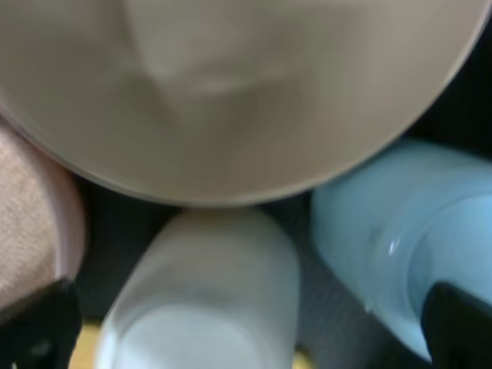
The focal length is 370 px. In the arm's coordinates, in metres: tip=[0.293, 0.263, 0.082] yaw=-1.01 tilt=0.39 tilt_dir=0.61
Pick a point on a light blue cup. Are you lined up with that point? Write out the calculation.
Light blue cup: pixel (434, 216)
Going straight down, the gripper lands at: (254, 237)
Error right in the picture ≈ 0.050 m
Error up in the picture ≈ 0.019 m
Picture right, in the arm's axes = (cos(yaw), sin(yaw)) = (cos(-1.01), sin(-1.01)) = (0.532, -0.847)
Picture up, in the arm's axes = (-sin(yaw), cos(yaw)) = (0.847, 0.532)
Move = error right · picture right + error up · picture up = 0.050 · (0.532, -0.847) + 0.019 · (0.847, 0.532) = (0.043, -0.032) m
New position = tip + move = (0.293, 0.263) + (0.043, -0.032) = (0.336, 0.231) m
Distance to move = √(0.043² + (-0.032)²) = 0.054 m
Lined up (within 0.02 m)? 0.054 ≥ 0.02, so no
